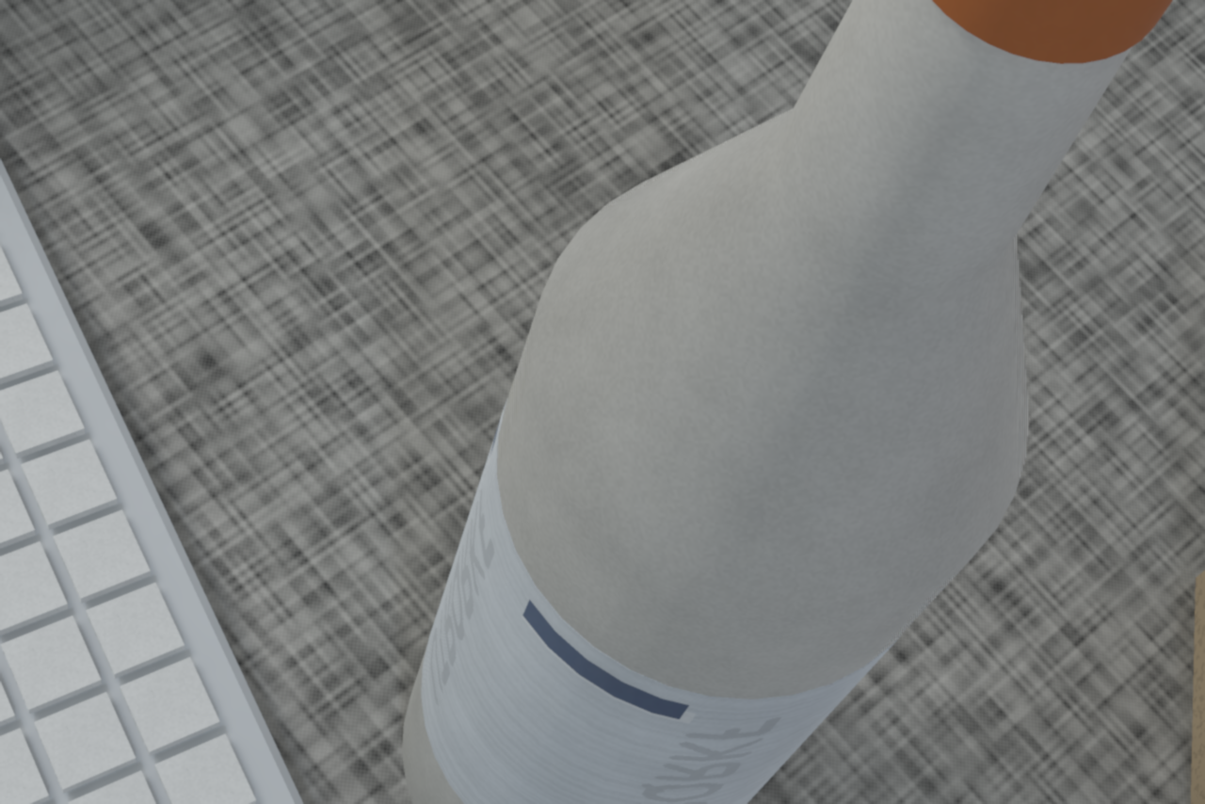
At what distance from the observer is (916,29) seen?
0.687 ft

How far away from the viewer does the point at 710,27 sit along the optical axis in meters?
0.56

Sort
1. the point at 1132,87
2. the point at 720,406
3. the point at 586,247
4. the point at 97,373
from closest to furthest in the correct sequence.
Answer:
the point at 720,406 < the point at 586,247 < the point at 97,373 < the point at 1132,87

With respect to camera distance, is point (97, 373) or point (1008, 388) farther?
point (97, 373)

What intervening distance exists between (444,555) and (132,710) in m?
0.08

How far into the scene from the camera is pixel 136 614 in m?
0.44

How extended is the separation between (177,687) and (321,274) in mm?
120

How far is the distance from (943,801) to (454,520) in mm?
133

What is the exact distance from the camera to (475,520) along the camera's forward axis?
343 millimetres

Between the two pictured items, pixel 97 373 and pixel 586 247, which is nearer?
pixel 586 247

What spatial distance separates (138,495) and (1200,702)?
259 mm

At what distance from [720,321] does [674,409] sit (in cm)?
1.5

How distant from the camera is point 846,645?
295 millimetres

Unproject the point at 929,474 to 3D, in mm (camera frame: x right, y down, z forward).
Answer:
(44, 10, 267)

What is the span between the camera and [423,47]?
540 mm

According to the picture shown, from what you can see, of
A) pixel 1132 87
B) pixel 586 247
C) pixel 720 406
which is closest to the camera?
pixel 720 406

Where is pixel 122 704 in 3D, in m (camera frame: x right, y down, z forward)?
(-0.103, 0.065, 0.429)

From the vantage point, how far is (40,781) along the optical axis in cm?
41.6

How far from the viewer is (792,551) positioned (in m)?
0.27

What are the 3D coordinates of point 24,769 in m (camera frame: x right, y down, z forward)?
(-0.120, 0.077, 0.416)

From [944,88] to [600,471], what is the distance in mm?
86

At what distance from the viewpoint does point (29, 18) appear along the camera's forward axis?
20.48 inches
